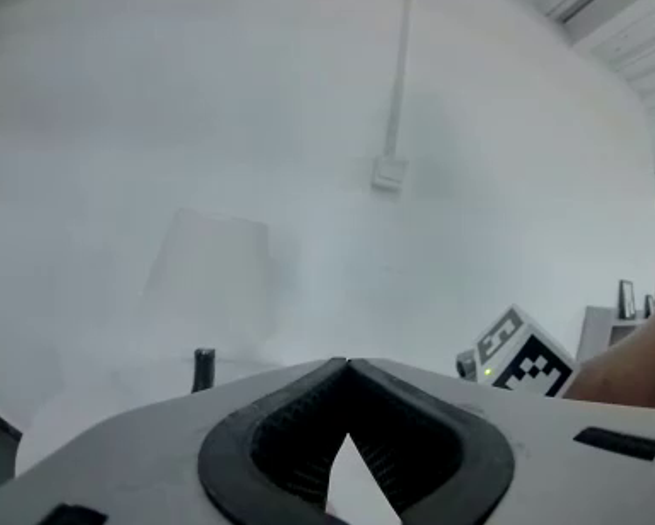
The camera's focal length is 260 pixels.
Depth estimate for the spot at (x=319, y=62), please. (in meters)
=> approx. 0.658 m
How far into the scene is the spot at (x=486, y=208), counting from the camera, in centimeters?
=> approx. 74.3 cm
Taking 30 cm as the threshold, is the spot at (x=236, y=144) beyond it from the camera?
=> yes
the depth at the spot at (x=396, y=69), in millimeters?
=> approx. 684 mm
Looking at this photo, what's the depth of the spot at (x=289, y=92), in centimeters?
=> approx. 65.6 cm
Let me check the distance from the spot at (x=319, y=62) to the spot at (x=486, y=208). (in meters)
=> approx. 0.715 m
